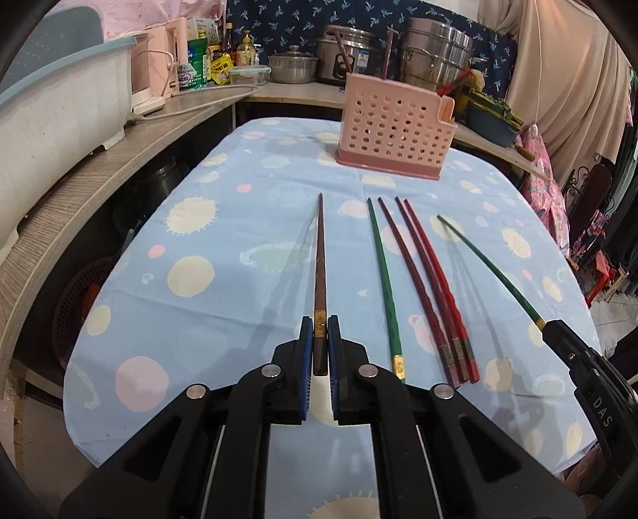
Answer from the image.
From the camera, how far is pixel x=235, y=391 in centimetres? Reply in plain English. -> The camera's distance to pixel x=235, y=391 comes out to 6 cm.
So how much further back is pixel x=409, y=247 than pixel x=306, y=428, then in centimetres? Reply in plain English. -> How much farther pixel x=409, y=247 is than pixel x=306, y=428 from the camera: 12 cm.
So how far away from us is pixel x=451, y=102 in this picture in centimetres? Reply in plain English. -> The z-distance from the camera to pixel x=451, y=102 is 31 cm.
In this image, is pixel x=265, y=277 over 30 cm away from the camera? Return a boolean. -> false
